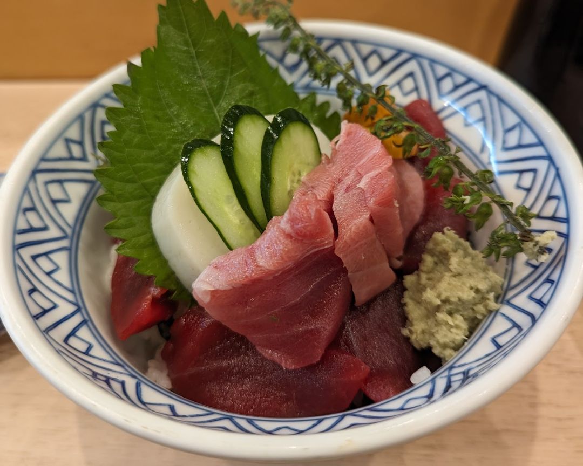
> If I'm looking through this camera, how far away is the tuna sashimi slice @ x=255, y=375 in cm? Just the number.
18.5
